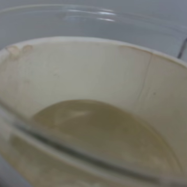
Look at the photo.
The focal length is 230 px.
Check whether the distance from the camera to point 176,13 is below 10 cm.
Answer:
No.
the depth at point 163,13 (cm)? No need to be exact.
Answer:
Point 163,13 sits about 30 cm away.
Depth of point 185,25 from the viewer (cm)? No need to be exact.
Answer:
Roughly 30 cm from the viewpoint.
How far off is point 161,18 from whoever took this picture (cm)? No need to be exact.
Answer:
30 cm or so.
